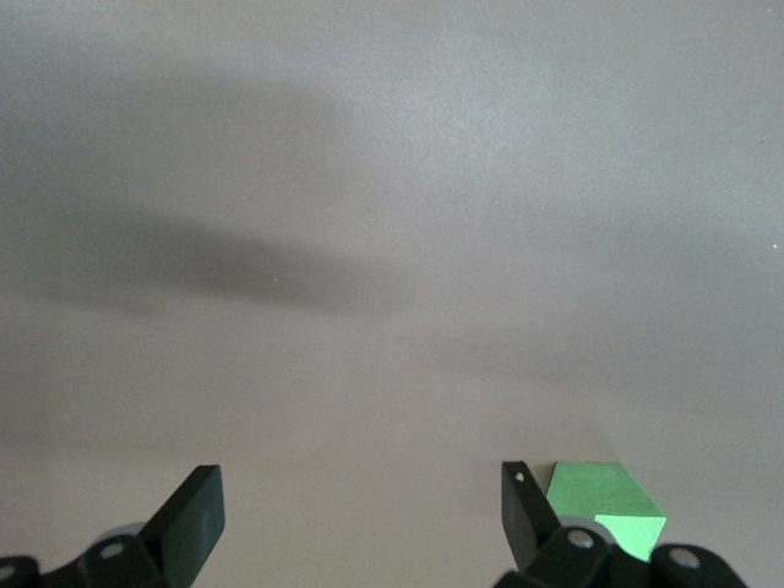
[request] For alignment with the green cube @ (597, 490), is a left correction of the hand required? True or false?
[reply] false
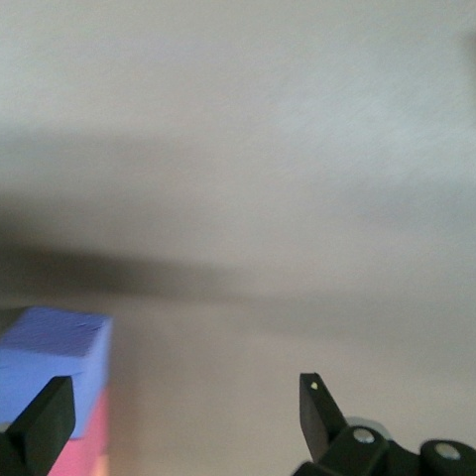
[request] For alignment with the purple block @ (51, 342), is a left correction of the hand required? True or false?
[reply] true
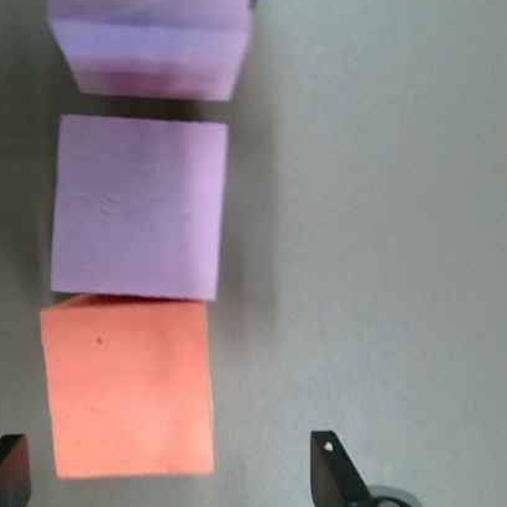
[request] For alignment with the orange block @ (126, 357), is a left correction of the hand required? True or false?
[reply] true
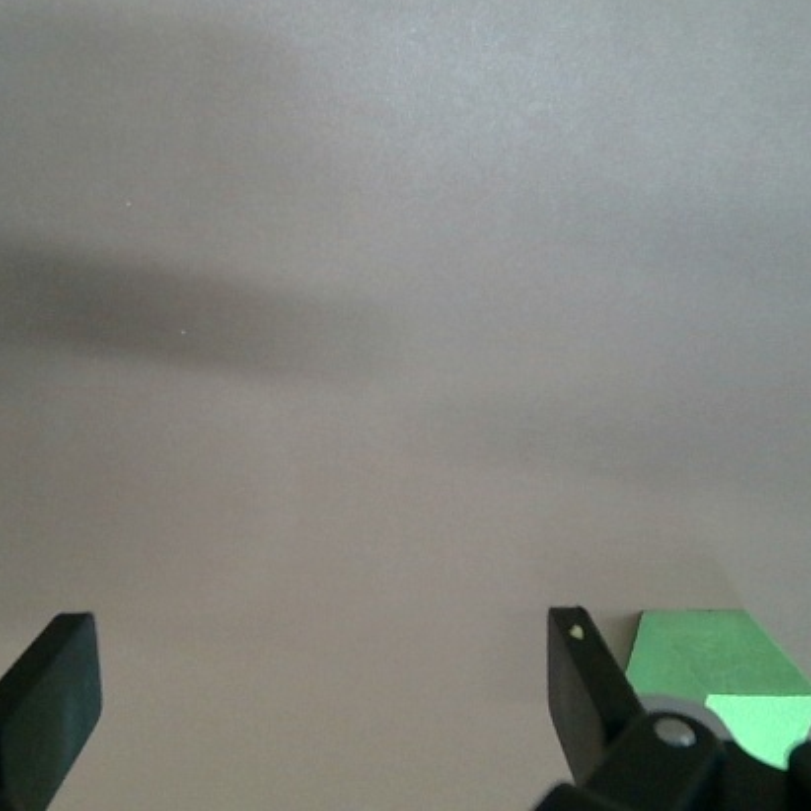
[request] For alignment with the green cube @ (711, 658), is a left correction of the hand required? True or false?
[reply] false
